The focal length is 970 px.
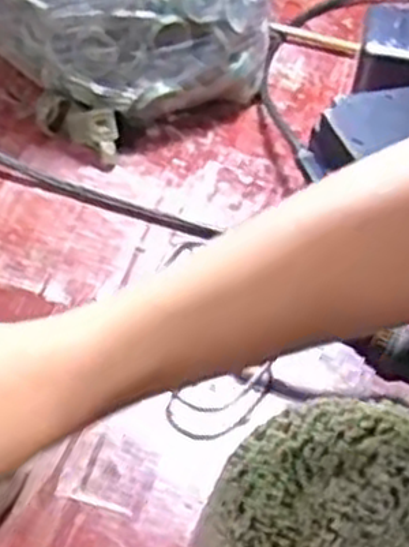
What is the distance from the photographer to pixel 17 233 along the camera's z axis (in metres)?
0.47

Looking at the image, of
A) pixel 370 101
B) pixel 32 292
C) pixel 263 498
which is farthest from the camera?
pixel 370 101

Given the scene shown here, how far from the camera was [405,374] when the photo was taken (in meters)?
0.40

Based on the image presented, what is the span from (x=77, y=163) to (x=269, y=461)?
228 millimetres

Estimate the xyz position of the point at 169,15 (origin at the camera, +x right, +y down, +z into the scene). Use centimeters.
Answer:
(-1.8, -13.0, 48.8)

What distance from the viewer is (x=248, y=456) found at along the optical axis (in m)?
0.34

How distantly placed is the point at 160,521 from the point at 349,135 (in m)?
0.21

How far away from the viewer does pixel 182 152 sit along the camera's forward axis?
52.4 cm

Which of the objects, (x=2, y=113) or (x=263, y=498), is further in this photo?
(x=2, y=113)

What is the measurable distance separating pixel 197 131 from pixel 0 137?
108 mm

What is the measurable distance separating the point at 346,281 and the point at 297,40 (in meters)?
0.35

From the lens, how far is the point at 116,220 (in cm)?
48.1

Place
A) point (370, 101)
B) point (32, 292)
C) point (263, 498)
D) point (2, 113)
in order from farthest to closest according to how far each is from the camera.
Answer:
1. point (2, 113)
2. point (370, 101)
3. point (32, 292)
4. point (263, 498)

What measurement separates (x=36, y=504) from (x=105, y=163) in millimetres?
203

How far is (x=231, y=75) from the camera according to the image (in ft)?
1.75

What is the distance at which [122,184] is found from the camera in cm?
49.8

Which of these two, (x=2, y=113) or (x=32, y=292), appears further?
(x=2, y=113)

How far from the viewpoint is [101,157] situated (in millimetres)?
510

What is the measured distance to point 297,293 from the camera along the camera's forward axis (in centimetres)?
29.3

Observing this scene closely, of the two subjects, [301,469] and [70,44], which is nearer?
[301,469]

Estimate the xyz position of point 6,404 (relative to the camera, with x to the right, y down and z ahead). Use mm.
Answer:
(-58, 38, 281)

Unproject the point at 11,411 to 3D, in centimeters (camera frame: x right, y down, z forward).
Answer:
(-5.6, 4.0, 28.1)

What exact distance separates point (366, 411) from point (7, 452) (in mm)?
136
